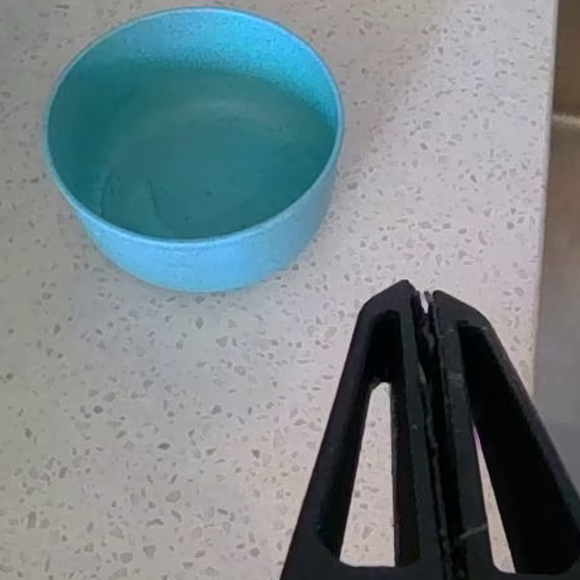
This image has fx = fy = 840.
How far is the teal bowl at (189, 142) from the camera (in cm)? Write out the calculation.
Physical size ≈ 11.0 cm
Edge pixels: (162, 287), (216, 8)
Apparent size = √((216 − 162)² + (287 − 8)²) = 284 px
Depth = focal length × physical size ÷ apparent size = 840 × 11.0 ÷ 284 = 32.5 cm
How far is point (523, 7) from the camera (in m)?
0.390
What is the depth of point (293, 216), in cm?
28.7
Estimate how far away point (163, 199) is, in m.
0.333
